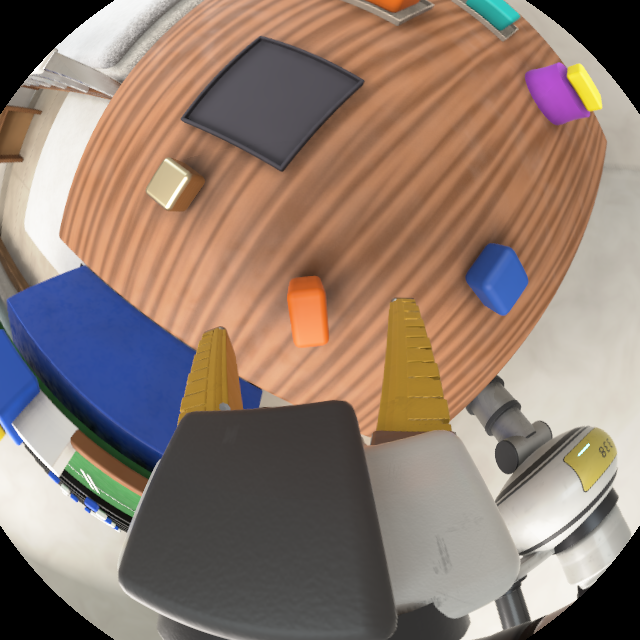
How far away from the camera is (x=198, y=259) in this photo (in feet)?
0.66

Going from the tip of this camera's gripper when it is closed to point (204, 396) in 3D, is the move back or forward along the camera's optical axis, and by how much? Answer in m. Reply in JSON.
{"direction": "back", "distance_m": 0.083}

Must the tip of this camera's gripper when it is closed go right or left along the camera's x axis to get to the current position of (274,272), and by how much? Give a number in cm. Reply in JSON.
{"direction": "left", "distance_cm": 3.4}

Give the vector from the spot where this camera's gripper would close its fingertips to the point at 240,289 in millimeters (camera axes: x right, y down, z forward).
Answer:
(-70, -37, 46)

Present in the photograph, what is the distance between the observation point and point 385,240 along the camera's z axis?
20.1 centimetres

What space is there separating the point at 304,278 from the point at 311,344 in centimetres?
5.9

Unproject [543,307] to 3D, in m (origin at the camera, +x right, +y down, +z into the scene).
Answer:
(0.353, -0.020, 0.239)

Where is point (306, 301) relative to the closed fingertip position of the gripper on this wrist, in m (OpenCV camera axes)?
(-0.002, -0.020, 0.001)

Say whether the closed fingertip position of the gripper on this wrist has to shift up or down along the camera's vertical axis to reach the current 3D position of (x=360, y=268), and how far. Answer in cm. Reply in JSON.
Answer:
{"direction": "up", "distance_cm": 5.6}

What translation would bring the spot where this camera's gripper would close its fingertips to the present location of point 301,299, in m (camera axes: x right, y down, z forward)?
(-0.005, -0.022, 0.000)

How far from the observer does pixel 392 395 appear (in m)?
0.07

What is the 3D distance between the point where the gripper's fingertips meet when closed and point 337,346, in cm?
8.3

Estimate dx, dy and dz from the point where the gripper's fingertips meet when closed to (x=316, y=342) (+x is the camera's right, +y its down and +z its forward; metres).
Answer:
(0.006, 0.012, 0.016)

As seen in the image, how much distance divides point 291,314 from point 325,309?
26 mm

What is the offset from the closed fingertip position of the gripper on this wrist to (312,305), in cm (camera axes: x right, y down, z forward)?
(0.3, -1.7, 0.3)

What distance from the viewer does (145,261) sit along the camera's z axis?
0.20 metres

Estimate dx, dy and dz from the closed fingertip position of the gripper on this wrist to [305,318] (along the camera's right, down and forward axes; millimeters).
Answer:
(-3, -8, 7)

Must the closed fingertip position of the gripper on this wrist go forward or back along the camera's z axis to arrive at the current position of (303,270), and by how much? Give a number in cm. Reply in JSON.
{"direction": "forward", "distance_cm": 4.1}

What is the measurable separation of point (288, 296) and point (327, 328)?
4.1cm

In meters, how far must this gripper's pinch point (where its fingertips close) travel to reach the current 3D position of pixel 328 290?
0.06
